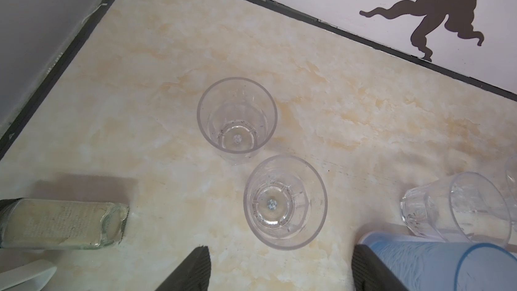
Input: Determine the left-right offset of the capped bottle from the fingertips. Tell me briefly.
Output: My estimate is 21.4 cm left.
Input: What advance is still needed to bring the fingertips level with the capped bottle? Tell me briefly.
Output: 8.4 cm forward.
